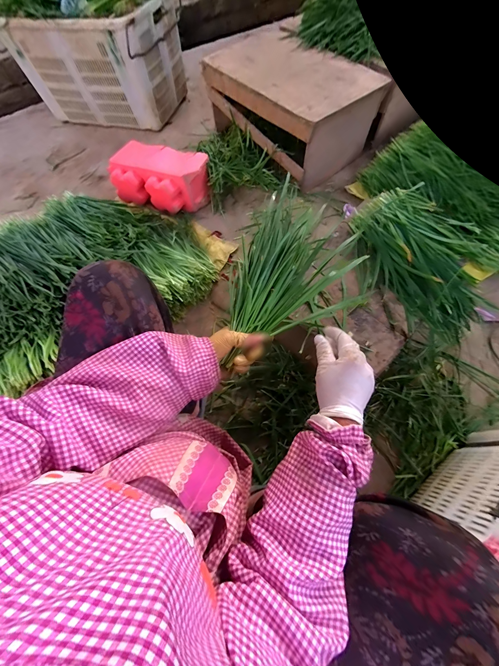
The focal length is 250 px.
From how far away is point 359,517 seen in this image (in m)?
0.315

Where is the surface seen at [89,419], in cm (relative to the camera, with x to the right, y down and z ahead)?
(-19.3, 10.4, 30.5)

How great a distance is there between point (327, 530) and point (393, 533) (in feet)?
0.290

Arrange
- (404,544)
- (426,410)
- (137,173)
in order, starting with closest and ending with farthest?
(404,544) → (426,410) → (137,173)

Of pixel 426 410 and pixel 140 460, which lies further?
pixel 426 410

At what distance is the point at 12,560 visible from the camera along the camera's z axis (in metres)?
0.140

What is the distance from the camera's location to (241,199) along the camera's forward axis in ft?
3.278

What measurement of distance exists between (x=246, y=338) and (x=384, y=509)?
0.917 feet

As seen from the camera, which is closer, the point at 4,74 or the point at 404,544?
the point at 404,544

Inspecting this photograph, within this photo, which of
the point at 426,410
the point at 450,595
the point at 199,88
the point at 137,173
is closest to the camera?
the point at 450,595

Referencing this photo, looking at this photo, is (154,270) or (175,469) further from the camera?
(154,270)

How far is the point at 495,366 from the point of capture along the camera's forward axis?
0.715m

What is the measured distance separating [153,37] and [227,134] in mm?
418

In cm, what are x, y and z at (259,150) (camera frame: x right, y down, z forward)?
(3.9, -73.9, 103.2)

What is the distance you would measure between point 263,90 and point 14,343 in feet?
3.676

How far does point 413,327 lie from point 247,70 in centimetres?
109.6

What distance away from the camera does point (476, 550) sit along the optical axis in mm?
253

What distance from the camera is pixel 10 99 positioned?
5.015ft

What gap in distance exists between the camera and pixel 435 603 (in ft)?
0.769

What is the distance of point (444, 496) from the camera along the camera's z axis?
0.504m

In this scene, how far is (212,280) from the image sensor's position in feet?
2.682

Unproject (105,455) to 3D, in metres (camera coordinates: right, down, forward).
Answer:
(-0.171, 0.146, 0.302)

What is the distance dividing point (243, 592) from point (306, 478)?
11.6cm
